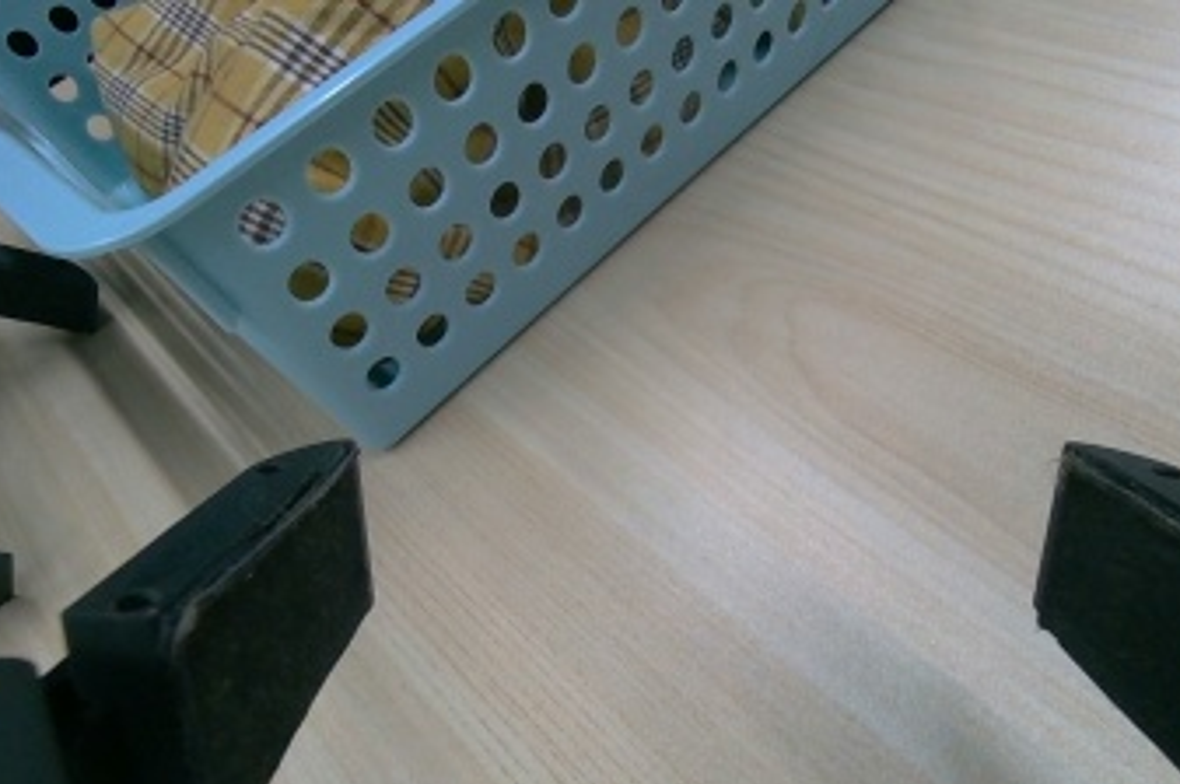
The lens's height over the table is 14.6 cm.
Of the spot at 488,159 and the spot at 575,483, the spot at 575,483 is lower.
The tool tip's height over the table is 4.8 cm.
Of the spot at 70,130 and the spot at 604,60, the spot at 604,60 is higher.
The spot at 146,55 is 4.9 cm above the table.
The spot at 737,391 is 0.0 cm above the table.
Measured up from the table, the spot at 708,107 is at 2.0 cm.
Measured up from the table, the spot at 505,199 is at 3.6 cm.
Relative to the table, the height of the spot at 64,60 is 4.3 cm.
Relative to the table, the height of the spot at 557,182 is 3.3 cm.
